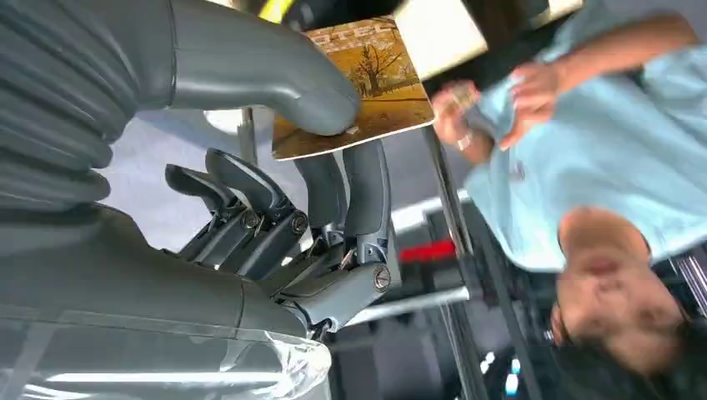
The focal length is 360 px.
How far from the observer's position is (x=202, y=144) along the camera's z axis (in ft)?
6.400

